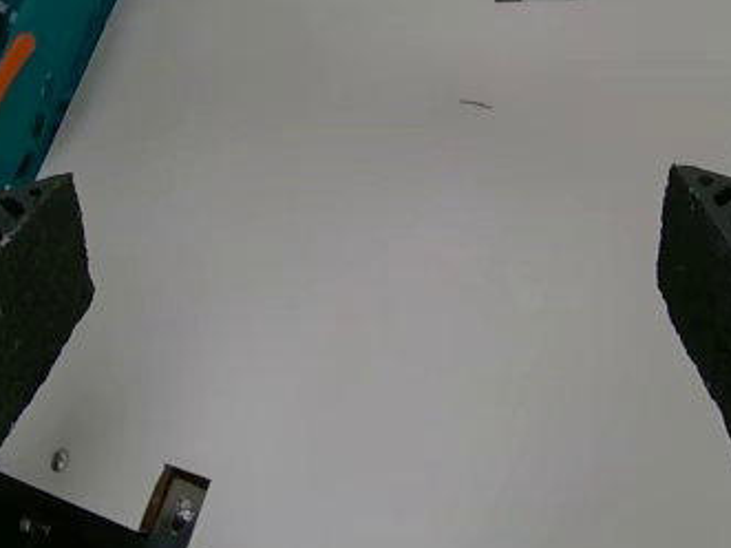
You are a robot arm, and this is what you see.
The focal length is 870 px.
Checking: how far is the point at (199, 135) from my camera right now?
(a) 18.7 cm
(b) 41.3 cm
(c) 61.5 cm
(d) 27.8 cm
Answer:
c
distance from the point at (56, 146) to the point at (100, 54)?
(a) 4.6 cm
(b) 15.5 cm
(c) 8.4 cm
Answer:
c
For this image, determine the depth of the point at (149, 323).
(a) 57.9 cm
(b) 118.0 cm
Answer:
a
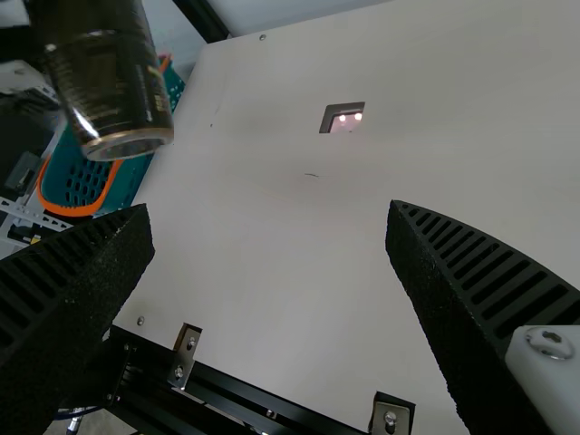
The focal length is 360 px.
Checking: how far is the point at (119, 297) from my camera right now?
(a) 10.0 cm
(b) 16.8 cm
Answer:
a
distance from the point at (119, 297) to the point at (412, 263)?
(a) 16.7 cm
(b) 8.3 cm
Answer:
b
For this image, determine the depth of the point at (219, 300).
(a) 95.2 cm
(b) 182.6 cm
(c) 49.7 cm
(d) 25.9 cm
Answer:
c
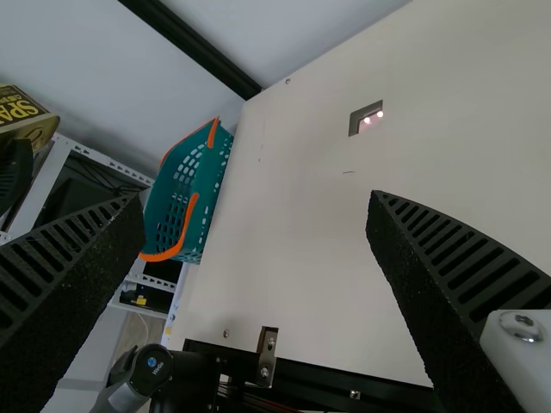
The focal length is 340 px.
Checking: how far is the point at (12, 219) from my camera right now?
(a) 106.1 cm
(b) 48.7 cm
Answer:
a
distance from the point at (504, 153) to the point at (287, 295)?
(a) 34.3 cm
(b) 68.5 cm
Answer:
a
For this image, determine the depth of the point at (271, 34).
(a) 167.3 cm
(b) 76.1 cm
(c) 367.8 cm
Answer:
b
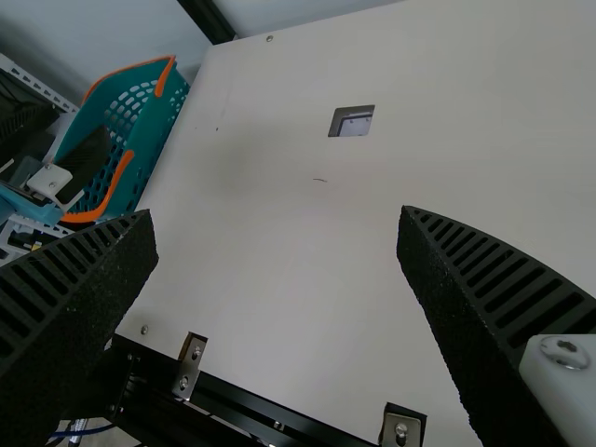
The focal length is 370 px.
Checking: how far is the point at (25, 60) from my camera right now?
(a) 31.6 cm
(b) 225.4 cm
(c) 60.8 cm
(d) 117.1 cm
Answer:
d
distance from the point at (267, 310) to the point at (205, 246)?
(a) 30.8 cm
(b) 4.4 cm
(c) 16.1 cm
(d) 8.4 cm
Answer:
c
For this image, determine the depth of the point at (261, 254).
(a) 109.9 cm
(b) 23.1 cm
(c) 239.7 cm
(d) 50.4 cm
Answer:
d
